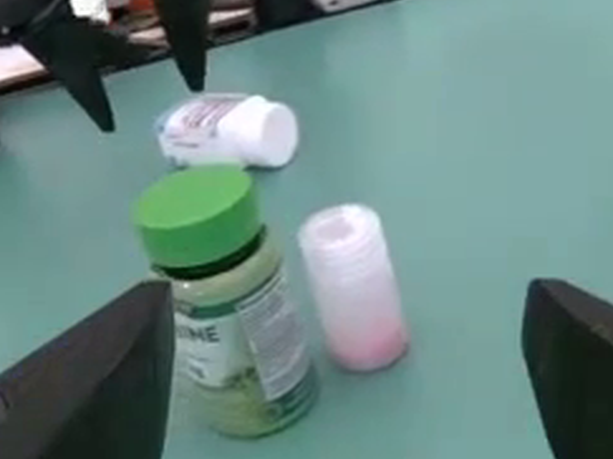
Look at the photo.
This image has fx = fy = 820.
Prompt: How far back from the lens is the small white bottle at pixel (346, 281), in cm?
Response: Its depth is about 31.1 cm.

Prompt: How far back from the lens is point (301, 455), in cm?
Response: Its depth is about 30.7 cm.

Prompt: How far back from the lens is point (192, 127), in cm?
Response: Its depth is about 50.9 cm.

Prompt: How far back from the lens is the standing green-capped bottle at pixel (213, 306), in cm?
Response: Its depth is about 28.6 cm.

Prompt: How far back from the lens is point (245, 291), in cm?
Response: Its depth is about 28.8 cm.

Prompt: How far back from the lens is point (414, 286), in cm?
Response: Its depth is about 37.6 cm.

